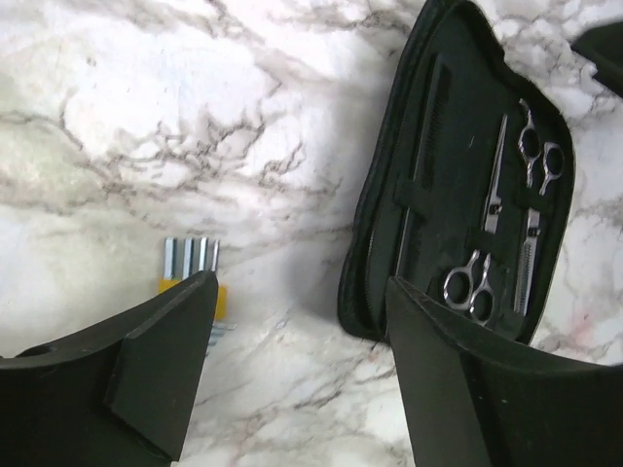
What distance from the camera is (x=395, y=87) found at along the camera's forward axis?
0.206m

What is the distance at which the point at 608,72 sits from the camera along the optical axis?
210 millimetres

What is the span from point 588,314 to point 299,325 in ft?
0.887

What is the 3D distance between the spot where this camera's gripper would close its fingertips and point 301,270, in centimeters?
6.9

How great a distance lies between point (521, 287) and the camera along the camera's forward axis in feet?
0.917

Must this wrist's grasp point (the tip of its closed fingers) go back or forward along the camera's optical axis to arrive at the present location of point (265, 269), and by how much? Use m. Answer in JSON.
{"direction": "forward", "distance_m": 0.061}

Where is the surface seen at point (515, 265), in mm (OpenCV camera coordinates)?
(149, 20, 279)

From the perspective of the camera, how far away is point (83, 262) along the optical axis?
0.571ft

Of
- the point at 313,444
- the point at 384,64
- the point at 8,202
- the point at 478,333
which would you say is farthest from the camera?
the point at 384,64

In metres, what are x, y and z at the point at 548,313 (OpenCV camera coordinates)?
(0.190, 0.061, 0.306)

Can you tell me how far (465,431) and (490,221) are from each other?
0.226 m

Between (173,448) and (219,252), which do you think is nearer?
(173,448)

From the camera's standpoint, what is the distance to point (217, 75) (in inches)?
7.87

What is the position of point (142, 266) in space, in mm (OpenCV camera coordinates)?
(-83, 14, 184)

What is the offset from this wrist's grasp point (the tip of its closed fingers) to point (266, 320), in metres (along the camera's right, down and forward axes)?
(-0.020, 0.027, 0.060)

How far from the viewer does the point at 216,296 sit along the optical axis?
14.4 centimetres

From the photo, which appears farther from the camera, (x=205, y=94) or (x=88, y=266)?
(x=205, y=94)

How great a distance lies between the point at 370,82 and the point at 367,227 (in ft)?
0.328

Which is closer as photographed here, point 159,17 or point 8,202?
point 8,202

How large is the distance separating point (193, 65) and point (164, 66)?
1.4 cm

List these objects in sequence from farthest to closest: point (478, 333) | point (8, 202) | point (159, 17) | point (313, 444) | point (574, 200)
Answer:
1. point (574, 200)
2. point (313, 444)
3. point (159, 17)
4. point (8, 202)
5. point (478, 333)

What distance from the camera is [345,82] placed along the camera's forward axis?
231mm

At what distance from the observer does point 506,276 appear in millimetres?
275

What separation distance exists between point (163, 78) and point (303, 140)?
79mm

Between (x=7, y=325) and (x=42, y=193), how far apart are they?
5.9cm

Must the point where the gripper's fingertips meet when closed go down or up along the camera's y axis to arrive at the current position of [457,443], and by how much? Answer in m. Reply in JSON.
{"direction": "down", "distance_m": 0.021}

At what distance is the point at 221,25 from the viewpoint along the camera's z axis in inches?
7.91
